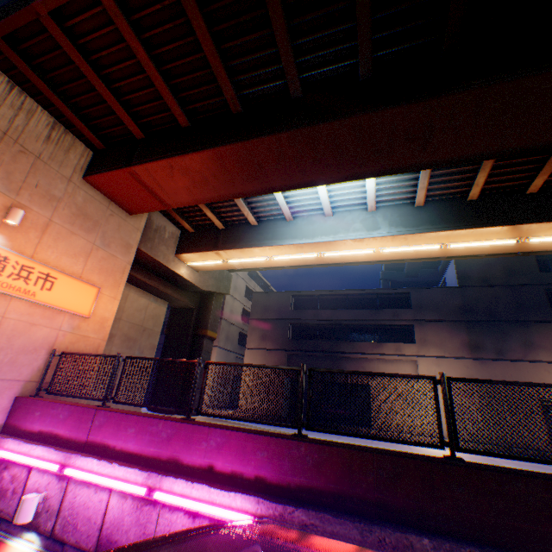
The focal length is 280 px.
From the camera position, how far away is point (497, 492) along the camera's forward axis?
3.77 meters

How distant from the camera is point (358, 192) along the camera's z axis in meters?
11.0

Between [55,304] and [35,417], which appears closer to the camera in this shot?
[35,417]

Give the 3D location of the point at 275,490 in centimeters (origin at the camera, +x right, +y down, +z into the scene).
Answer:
(-1, 358, 461)

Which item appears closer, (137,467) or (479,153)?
(137,467)

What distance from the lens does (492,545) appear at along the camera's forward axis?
3.59 m

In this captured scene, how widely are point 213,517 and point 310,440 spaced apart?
6.83 feet

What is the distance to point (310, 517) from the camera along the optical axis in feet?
13.6

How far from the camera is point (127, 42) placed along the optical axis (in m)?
6.93

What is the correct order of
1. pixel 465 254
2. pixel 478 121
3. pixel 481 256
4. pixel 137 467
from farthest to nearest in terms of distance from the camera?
pixel 481 256, pixel 465 254, pixel 478 121, pixel 137 467

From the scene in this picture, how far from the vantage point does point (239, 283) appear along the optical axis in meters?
34.1

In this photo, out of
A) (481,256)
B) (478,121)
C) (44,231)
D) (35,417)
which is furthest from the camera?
(481,256)

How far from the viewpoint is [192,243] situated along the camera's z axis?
46.0ft

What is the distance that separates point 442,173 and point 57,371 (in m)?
13.9

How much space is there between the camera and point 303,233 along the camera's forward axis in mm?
12102

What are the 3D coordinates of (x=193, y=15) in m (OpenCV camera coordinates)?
(-1.81, -5.73, 6.06)

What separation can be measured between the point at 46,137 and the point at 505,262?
30.7 metres

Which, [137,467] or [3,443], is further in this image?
[3,443]

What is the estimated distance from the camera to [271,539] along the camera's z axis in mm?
3471

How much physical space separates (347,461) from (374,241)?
8554 millimetres

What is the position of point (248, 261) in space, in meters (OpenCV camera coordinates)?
(-1.39, -0.73, 14.11)

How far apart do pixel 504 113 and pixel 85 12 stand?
32.4 feet

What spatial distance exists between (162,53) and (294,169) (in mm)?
4401
